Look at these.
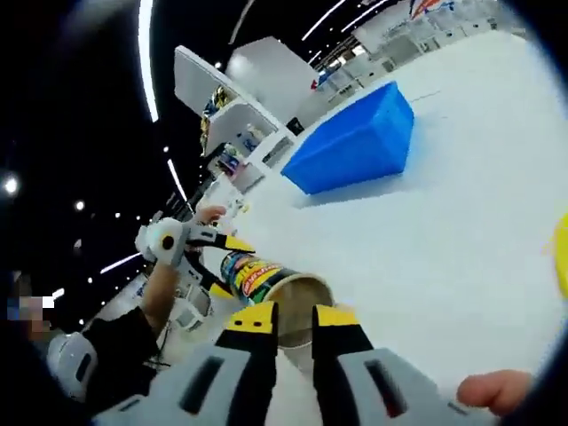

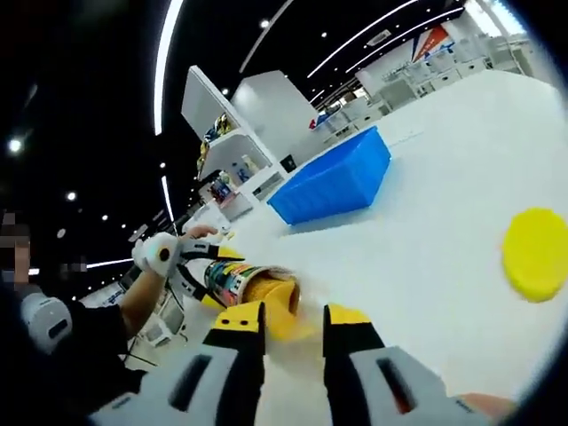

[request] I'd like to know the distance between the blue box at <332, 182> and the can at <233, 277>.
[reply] 18 cm.
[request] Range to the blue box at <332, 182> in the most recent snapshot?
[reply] 26 cm.
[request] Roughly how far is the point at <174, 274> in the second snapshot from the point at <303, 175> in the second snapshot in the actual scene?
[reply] 37 cm.
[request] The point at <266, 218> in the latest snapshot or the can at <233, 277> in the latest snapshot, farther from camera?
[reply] The point at <266, 218> in the latest snapshot.
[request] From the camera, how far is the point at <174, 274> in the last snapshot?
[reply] 28 cm.
